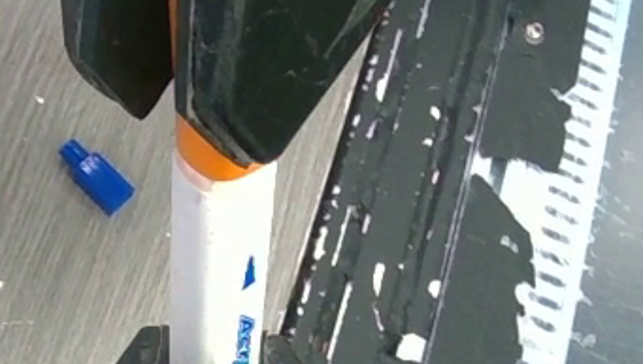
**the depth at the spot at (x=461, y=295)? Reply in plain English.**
Roughly 37.0 centimetres.

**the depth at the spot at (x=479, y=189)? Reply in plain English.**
Roughly 39.2 centimetres.

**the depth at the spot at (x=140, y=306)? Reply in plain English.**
Roughly 32.0 centimetres.

